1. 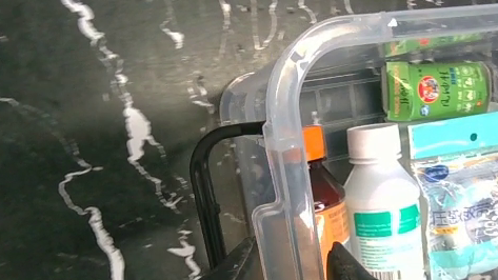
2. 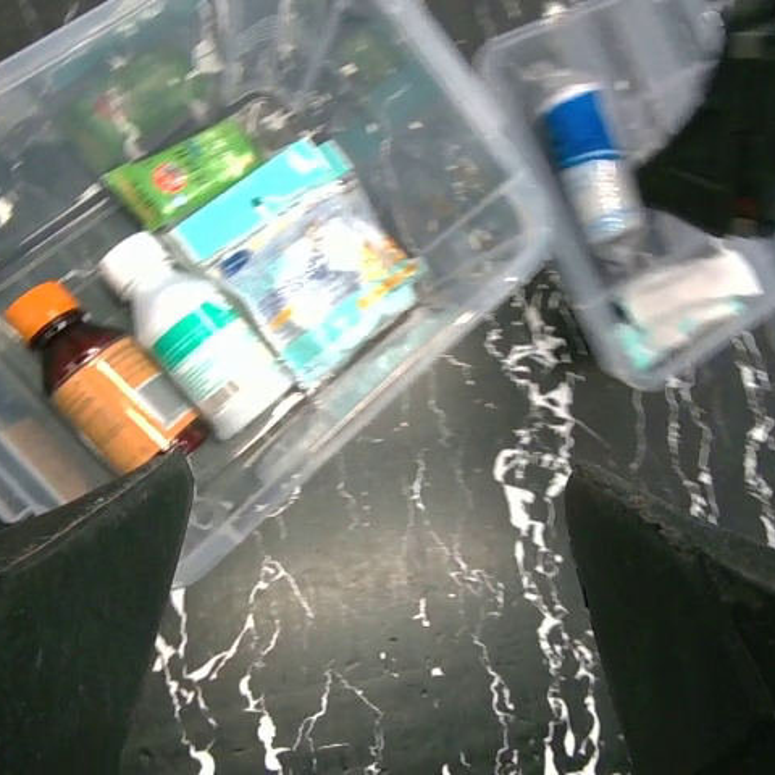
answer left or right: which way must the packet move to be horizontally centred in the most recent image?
right
